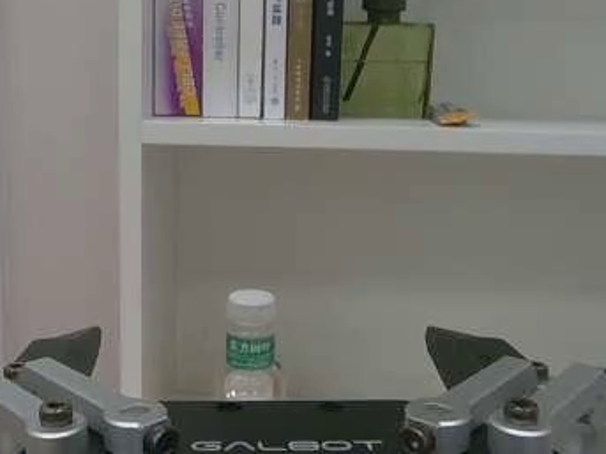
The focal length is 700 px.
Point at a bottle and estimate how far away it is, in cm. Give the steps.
Location: (251, 308)
Opposite edges: (227, 345), (274, 345)
Apparent span = 274 - 227 = 47 px
Physical span ≈ 3.9 cm
Distance = focal length × physical span / apparent span = 700 × 3.9 / 47 = 58.1 cm
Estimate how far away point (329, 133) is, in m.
0.548
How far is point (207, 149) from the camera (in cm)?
79.3
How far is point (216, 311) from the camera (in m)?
0.823
